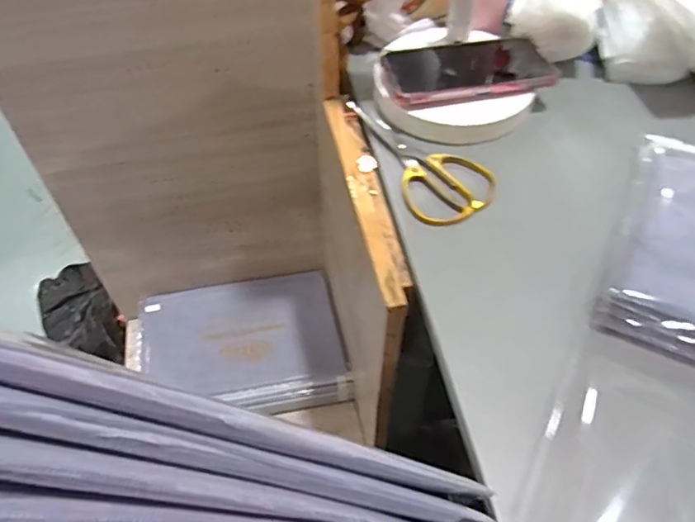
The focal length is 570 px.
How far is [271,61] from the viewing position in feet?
2.011

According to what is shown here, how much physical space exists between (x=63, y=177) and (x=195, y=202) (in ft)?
0.516

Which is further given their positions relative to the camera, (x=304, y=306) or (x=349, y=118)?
(x=304, y=306)

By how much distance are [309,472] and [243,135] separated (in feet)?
1.775

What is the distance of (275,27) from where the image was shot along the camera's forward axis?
0.584 m

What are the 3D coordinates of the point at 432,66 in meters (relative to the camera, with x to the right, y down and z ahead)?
(0.090, -0.206, 0.608)

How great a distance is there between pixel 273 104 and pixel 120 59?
16.7cm

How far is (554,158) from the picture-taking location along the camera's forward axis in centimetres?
57.7

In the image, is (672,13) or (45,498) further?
(672,13)

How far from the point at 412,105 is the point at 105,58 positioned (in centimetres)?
31.0

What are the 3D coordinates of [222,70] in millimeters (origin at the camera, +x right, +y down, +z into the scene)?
(-132, -201, 606)

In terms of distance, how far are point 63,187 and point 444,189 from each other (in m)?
0.468

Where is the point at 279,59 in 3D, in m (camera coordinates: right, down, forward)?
(-0.073, -0.216, 0.613)

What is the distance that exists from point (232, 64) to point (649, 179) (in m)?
0.425

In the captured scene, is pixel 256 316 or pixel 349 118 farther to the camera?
pixel 256 316

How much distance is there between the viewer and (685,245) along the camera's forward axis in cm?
44.4

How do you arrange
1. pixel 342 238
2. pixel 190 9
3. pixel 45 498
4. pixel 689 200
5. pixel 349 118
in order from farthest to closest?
pixel 342 238 > pixel 349 118 > pixel 190 9 > pixel 689 200 > pixel 45 498

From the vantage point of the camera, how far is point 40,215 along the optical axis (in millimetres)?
1500

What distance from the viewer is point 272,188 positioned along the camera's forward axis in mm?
771

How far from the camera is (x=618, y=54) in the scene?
2.008 ft

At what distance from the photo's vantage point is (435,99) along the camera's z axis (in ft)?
1.837

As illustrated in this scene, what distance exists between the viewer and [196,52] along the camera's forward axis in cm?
58.5

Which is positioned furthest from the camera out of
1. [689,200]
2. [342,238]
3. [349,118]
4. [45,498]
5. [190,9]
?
[342,238]
